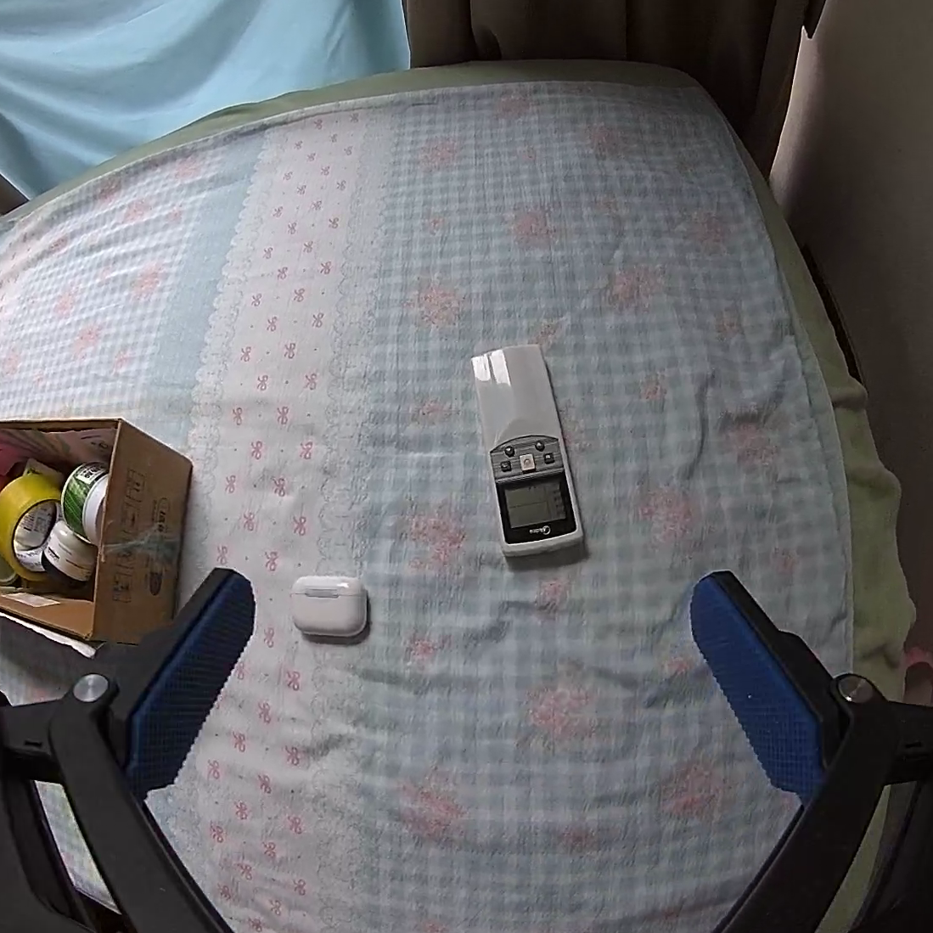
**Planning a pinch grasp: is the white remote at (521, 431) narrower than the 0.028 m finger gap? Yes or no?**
no

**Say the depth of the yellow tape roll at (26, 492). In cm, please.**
Somewhere near 34.0 cm.

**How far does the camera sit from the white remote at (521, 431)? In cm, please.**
I'd estimate 37.5 cm.

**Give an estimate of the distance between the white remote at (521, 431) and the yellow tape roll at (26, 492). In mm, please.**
Somewhere around 439 mm.

